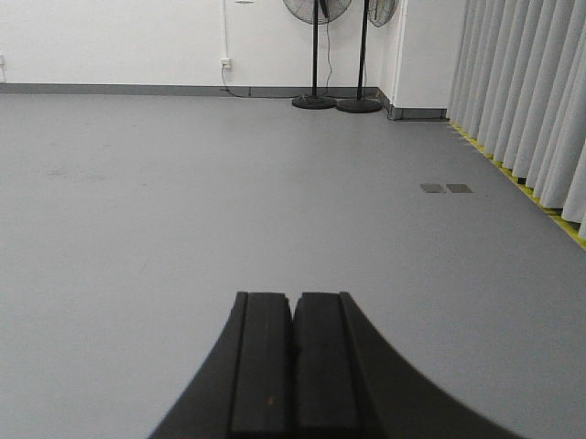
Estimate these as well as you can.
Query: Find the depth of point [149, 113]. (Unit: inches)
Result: That's 146.0 inches.
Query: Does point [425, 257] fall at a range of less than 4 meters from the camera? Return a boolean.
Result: True
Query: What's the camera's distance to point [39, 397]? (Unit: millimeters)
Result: About 1187 millimeters.
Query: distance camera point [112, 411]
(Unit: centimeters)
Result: I'd say 115.1 centimeters.
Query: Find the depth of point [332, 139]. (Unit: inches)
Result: Close to 124.7 inches.
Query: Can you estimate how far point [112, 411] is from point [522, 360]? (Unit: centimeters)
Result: Straight line: 113.5 centimeters.
